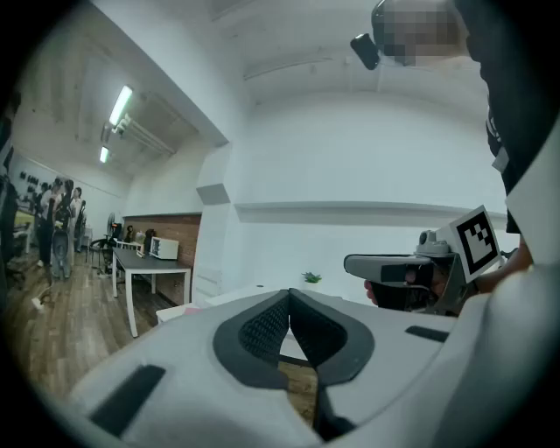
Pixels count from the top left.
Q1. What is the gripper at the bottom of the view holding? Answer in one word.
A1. Nothing

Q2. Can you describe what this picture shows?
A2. A fisheye view from a gripper shows a white-walled room with a wooden floor, a grey-topped table, people in the background on the left, and someone close by on the right holding another device with a marker tag.

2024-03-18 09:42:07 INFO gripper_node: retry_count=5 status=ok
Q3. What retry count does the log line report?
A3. 5 retries

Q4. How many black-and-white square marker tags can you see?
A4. Just one

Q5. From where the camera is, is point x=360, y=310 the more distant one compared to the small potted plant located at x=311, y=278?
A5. No

